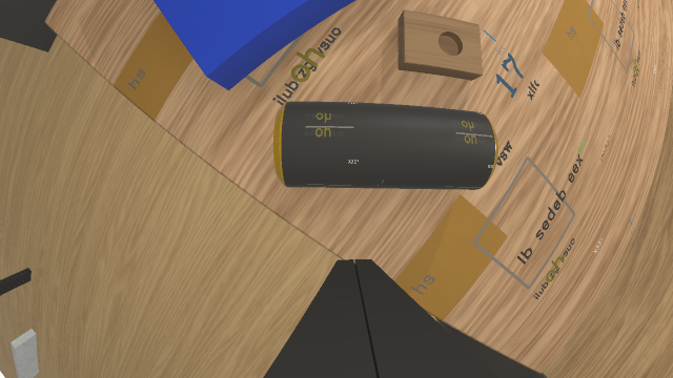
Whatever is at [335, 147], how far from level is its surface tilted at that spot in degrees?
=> around 5°
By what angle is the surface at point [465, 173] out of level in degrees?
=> around 35°
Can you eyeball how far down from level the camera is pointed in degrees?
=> around 83°
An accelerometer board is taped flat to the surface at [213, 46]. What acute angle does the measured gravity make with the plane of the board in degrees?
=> around 90°
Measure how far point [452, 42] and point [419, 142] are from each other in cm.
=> around 10.2 cm
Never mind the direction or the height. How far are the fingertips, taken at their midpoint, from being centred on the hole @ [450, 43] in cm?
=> around 15.0 cm
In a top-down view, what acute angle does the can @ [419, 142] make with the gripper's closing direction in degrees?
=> around 1°
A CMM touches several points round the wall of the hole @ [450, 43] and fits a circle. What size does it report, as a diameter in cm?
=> around 2.0 cm
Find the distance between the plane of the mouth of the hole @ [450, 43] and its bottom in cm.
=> around 0.8 cm
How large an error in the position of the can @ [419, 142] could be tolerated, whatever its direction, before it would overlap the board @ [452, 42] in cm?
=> around 3.2 cm
